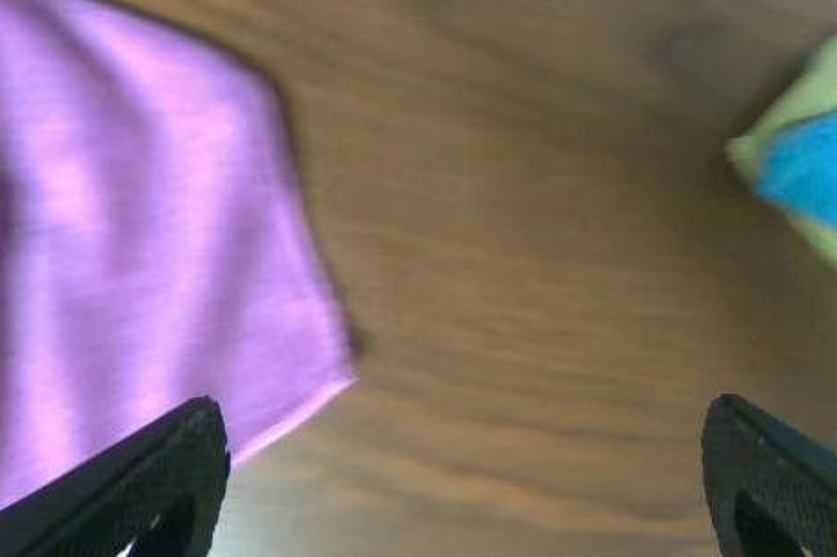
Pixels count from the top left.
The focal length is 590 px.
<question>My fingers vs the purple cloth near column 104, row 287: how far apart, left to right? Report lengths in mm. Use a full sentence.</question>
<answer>Taken left-right from the claw, the purple cloth is located 156 millimeters left.</answer>
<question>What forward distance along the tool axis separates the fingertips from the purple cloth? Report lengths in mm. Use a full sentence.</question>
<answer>In the gripper's forward direction, the gap from the tips to the purple cloth measures 151 millimeters.</answer>
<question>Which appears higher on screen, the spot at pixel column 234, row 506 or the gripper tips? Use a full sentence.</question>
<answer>The gripper tips are higher in the shot.</answer>
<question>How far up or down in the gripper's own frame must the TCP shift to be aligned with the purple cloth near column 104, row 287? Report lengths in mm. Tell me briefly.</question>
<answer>It's 60 millimeters down in the gripper's frame.</answer>
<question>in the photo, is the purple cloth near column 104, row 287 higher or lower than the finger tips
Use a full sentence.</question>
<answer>In the photo, the purple cloth near column 104, row 287 appears higher than the finger tips.</answer>
